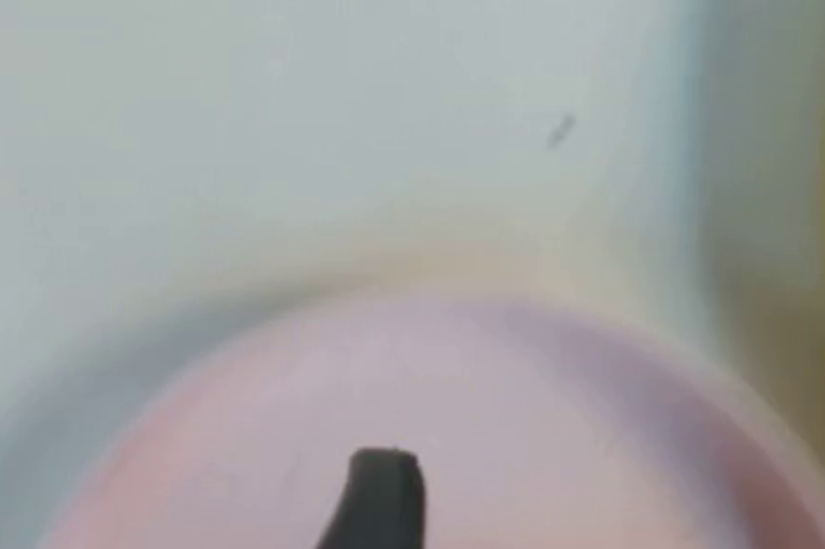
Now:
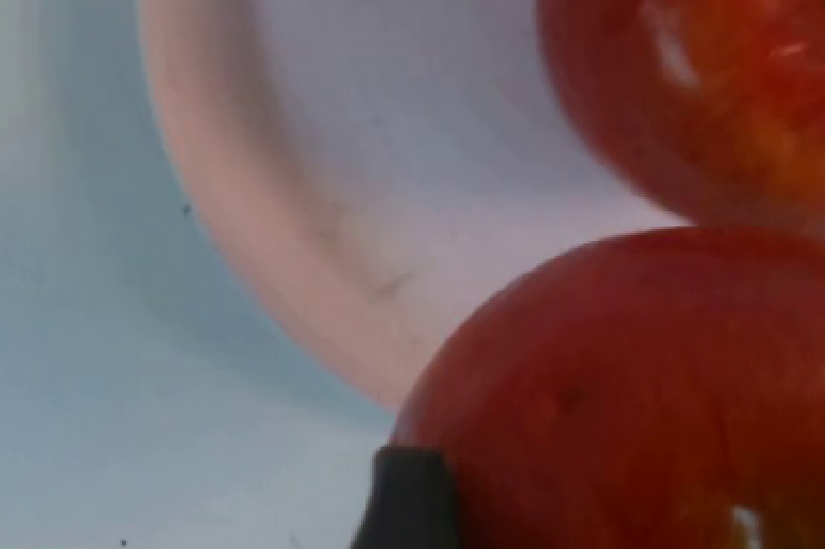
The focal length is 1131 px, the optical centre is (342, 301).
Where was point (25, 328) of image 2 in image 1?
out of view
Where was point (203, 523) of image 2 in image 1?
out of view
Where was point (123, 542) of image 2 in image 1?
out of view
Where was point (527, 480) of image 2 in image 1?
moved
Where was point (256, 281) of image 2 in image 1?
out of view
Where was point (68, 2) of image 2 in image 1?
out of view
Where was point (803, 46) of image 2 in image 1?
out of view
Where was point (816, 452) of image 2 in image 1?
out of view
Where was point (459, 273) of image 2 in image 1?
out of view
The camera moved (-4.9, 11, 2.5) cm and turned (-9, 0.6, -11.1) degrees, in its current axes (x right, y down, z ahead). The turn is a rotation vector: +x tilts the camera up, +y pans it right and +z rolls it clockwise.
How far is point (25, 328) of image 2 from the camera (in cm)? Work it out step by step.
Same point in image 1: out of view, so can't triangulate
Depth ≈ 26.2 cm
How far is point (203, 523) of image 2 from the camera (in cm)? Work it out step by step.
Same point in image 1: out of view, so can't triangulate
Depth ≈ 26.4 cm
